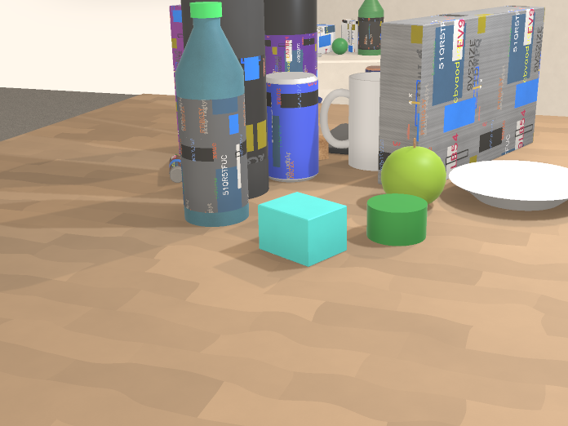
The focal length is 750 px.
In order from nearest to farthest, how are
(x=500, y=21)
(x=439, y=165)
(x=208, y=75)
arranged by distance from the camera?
(x=208, y=75) < (x=439, y=165) < (x=500, y=21)

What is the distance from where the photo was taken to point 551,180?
2.749ft

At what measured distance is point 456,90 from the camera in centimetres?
85.5

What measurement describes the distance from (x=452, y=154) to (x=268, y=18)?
0.998 ft

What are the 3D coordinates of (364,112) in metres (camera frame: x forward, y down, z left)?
(0.904, -0.123, -0.098)

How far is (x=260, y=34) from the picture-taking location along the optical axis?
78.9 cm

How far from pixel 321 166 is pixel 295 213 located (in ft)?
1.012

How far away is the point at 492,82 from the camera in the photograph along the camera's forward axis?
915 mm

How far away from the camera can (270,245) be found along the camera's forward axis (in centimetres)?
67.6

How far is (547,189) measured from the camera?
0.825m

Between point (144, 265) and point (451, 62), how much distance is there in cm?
41.8

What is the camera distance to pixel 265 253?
0.679m

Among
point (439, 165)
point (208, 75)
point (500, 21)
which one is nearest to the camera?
point (208, 75)

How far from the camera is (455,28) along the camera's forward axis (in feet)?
2.708

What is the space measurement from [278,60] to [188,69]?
0.308m

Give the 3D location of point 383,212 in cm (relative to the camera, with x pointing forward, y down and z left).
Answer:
(68.3, 0.0, -9.2)

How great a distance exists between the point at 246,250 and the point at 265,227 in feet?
0.102

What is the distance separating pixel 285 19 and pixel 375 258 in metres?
0.434

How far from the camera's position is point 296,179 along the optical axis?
0.880 m

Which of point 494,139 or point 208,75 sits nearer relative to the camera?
point 208,75

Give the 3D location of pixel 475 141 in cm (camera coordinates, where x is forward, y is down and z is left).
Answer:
(91.4, -8.8, -23.6)
